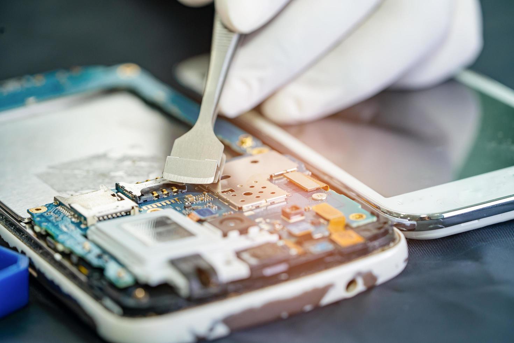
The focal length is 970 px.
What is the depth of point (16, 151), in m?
0.274
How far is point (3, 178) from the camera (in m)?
0.256
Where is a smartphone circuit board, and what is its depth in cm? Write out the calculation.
Location: (208, 233)
Edge pixels: (41, 241), (388, 225)
Size in pixels = √((388 - 41)² + (241 - 225)²) = 347 px
True size ≈ 7.7 cm
Depth = focal length · true size / size in pixels = 970 · 7.7 / 347 = 21.5 cm
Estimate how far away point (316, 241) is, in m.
0.214
